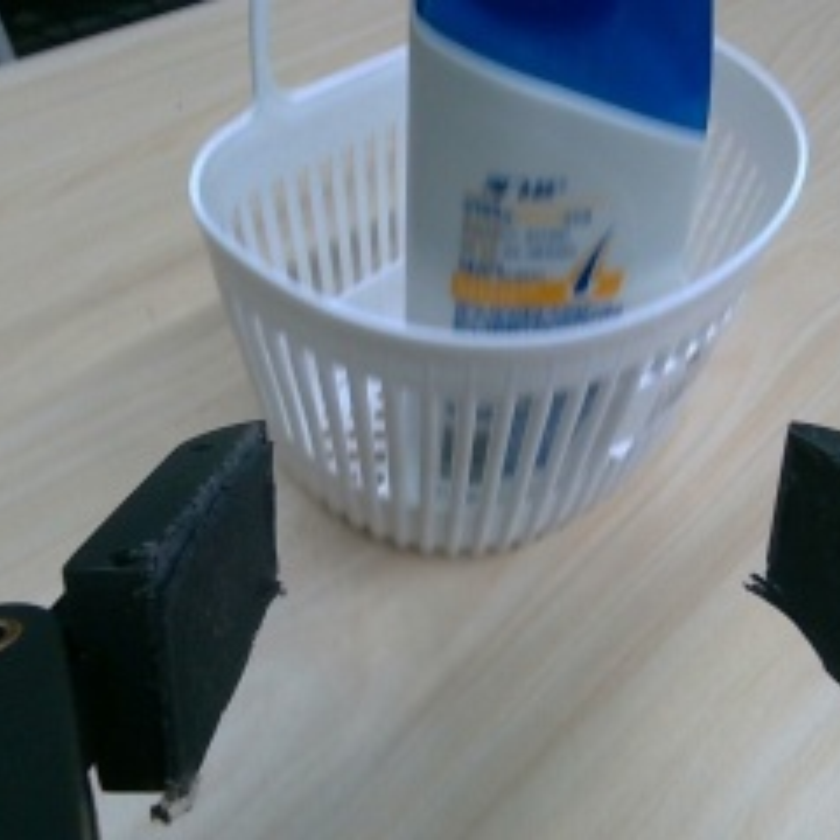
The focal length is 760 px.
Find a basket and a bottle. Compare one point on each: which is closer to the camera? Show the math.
Basket: pixel (460, 435), depth ~ 17.3 cm
Bottle: pixel (558, 96), depth ~ 13.6 cm
Compare the depths: 13.6 < 17.3
Closer: bottle
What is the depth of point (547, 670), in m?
0.210
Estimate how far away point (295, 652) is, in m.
0.208
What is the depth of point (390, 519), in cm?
21.4
